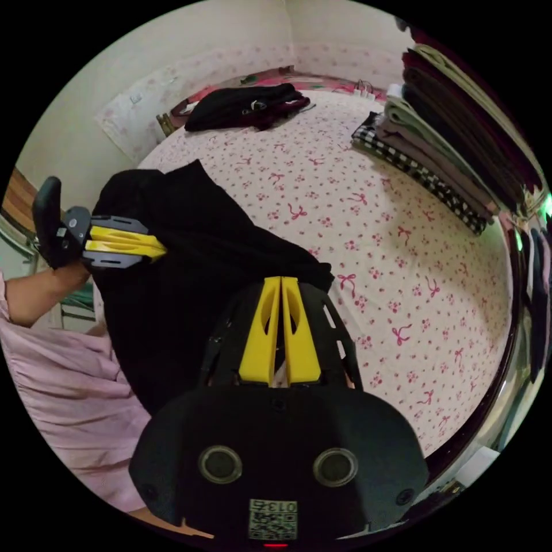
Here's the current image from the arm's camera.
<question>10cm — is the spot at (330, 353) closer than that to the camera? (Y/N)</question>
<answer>Y</answer>
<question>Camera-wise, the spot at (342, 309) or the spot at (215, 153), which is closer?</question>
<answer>the spot at (342, 309)</answer>
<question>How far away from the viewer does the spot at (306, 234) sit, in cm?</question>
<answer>19.2cm</answer>
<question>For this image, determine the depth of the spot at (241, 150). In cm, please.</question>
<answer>26.3cm</answer>
